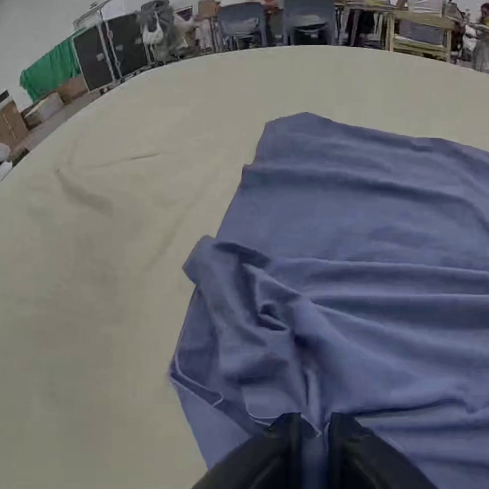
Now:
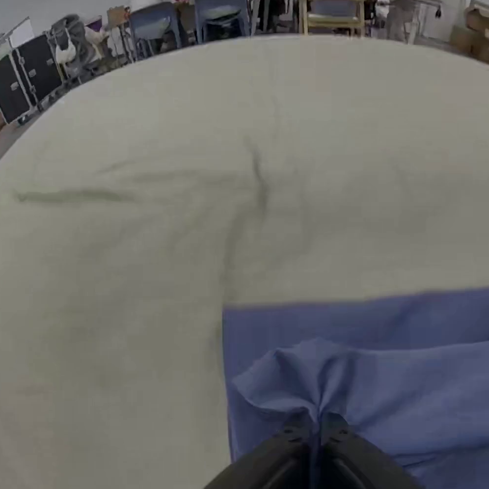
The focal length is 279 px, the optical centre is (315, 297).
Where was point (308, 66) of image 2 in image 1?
[383, 82]
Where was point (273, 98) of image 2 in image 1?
[334, 110]
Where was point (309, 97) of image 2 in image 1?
[375, 115]
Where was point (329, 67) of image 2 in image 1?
[405, 86]
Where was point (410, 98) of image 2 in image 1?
out of view
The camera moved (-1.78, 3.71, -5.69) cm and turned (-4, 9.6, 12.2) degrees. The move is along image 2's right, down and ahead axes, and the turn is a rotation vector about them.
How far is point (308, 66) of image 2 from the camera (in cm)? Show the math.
Same point in image 1: (383, 82)
Lens distortion: too large to triangulate
Estimated depth ≈ 46.6 cm
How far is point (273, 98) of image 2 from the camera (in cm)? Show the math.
Same point in image 1: (334, 110)
Lens distortion: too large to triangulate
Estimated depth ≈ 36.6 cm
